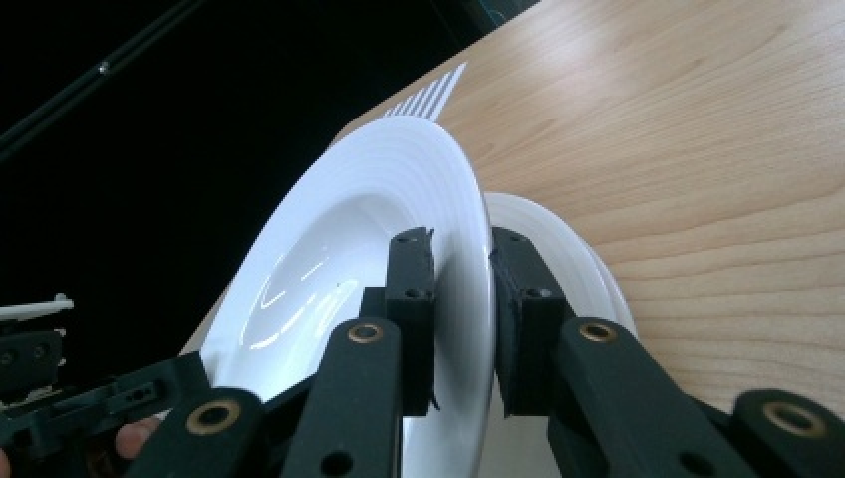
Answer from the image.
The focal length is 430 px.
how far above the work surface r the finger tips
7.7 cm
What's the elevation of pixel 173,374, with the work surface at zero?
8.1 cm
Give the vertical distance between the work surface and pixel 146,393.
8.5 cm
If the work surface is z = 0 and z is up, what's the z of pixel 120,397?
9.2 cm
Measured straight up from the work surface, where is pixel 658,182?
0.0 cm
